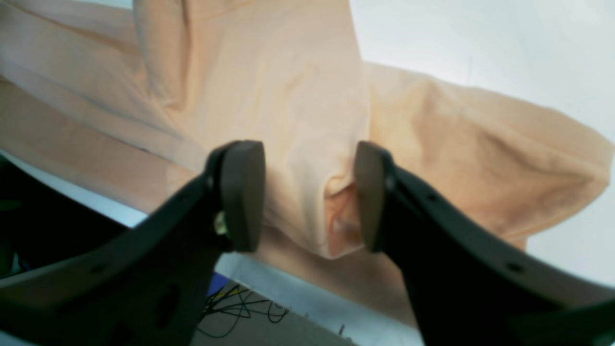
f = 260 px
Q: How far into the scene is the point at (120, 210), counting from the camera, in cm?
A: 22.1 cm
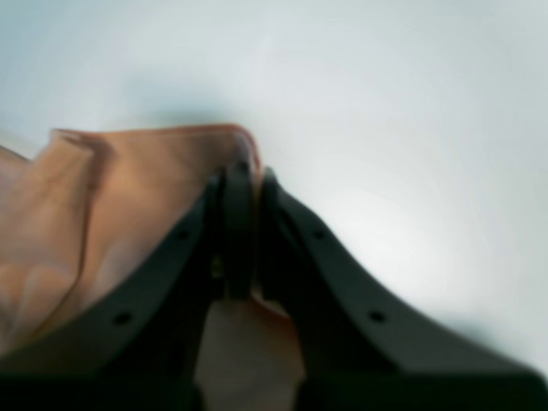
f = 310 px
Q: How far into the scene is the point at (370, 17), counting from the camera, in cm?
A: 10.7 cm
